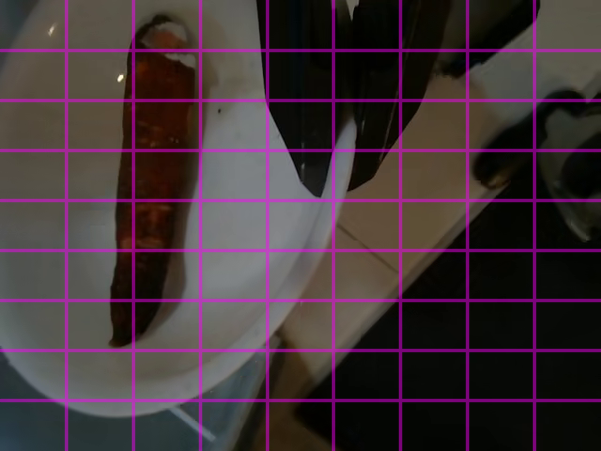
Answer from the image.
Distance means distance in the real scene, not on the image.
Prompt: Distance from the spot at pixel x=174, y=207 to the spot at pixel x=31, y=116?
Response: About 7.6 cm apart.

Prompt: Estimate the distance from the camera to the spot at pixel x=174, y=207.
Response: Somewhere near 14.2 cm.

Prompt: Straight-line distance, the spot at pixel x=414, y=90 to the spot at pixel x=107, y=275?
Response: 13.8 cm or so.

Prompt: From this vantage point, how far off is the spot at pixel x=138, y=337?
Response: Its depth is about 13.4 cm.

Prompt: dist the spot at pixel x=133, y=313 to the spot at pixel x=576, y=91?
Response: About 73.3 cm apart.

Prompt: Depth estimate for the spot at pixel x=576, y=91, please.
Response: 59.7 cm or so.

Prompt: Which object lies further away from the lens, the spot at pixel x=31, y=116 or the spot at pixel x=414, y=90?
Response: The spot at pixel x=31, y=116 is more distant.

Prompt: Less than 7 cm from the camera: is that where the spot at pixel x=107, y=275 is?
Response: no

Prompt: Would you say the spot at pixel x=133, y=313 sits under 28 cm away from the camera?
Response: yes

